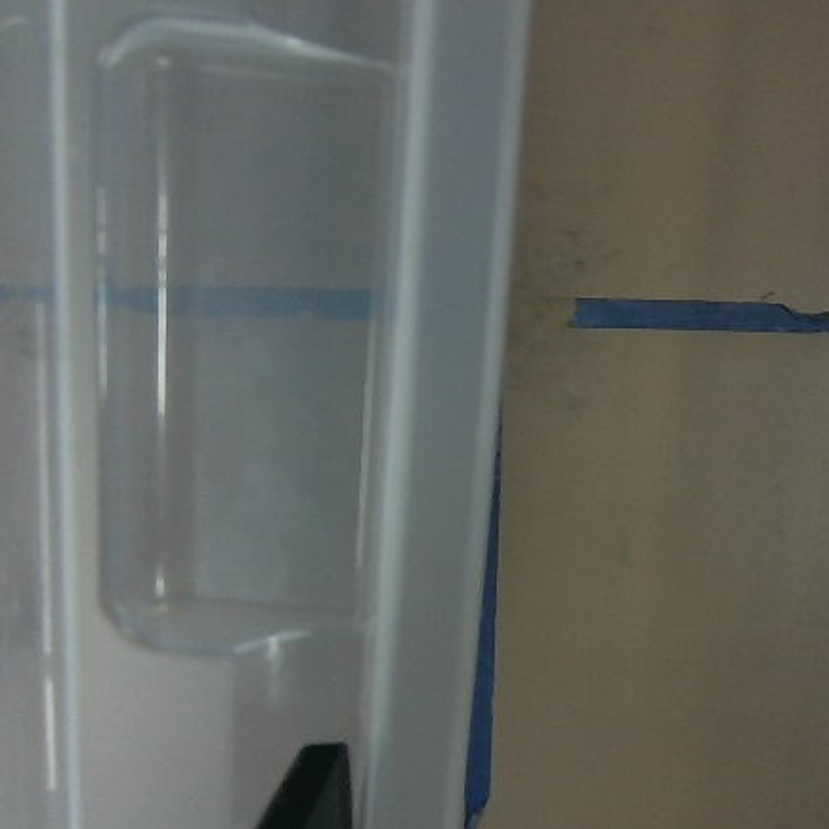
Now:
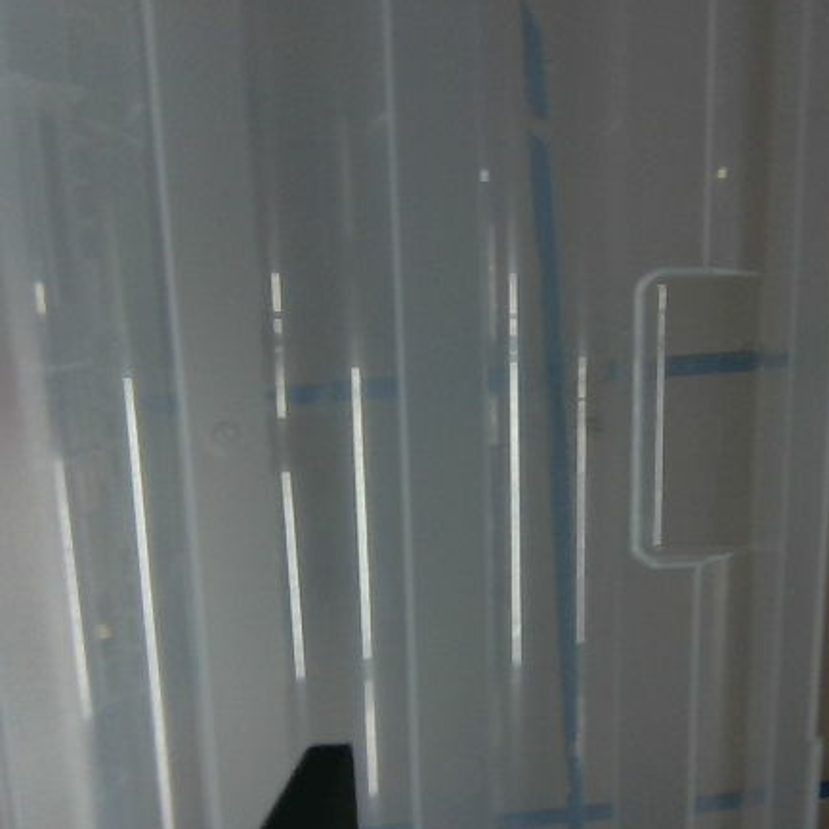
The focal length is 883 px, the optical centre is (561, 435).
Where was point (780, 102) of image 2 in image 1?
out of view
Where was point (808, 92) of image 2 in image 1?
out of view
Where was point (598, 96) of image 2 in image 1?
out of view
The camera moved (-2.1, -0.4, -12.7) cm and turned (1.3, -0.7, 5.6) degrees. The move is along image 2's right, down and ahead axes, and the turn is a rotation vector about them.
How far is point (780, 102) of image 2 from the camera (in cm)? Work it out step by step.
Same point in image 1: out of view, so can't triangulate
Estimated depth ≈ 41.1 cm
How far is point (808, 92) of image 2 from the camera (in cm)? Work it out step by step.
Same point in image 1: out of view, so can't triangulate
Estimated depth ≈ 41.1 cm
